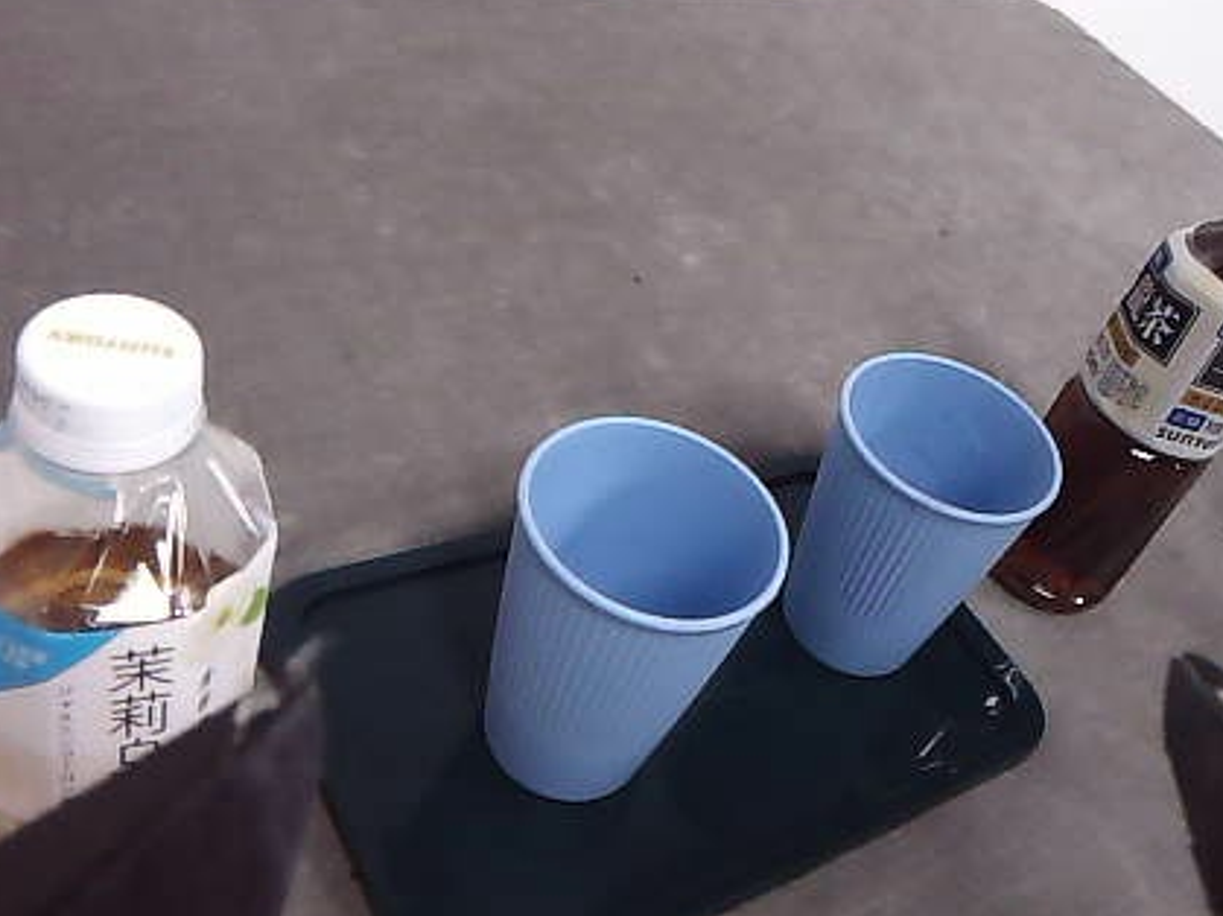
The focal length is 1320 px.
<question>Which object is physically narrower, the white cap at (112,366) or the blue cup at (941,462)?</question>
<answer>The white cap.</answer>
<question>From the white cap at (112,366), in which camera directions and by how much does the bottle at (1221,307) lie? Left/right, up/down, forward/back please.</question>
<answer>28.2 cm to the right / 2.4 cm up / 24.5 cm forward.</answer>
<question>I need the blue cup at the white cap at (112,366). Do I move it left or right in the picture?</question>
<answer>Left.</answer>
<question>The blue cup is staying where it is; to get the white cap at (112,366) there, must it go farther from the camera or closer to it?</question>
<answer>Farther.</answer>
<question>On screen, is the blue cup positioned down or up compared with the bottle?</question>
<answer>Down.</answer>
